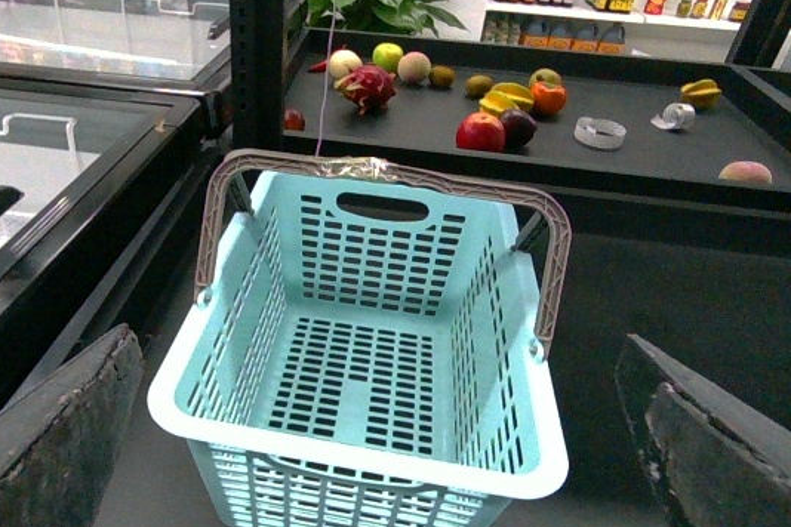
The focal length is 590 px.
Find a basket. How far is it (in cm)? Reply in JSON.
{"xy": [351, 382], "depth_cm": 69.6}
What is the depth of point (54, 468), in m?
0.076
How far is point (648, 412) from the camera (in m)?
0.091
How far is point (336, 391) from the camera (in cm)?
68.6
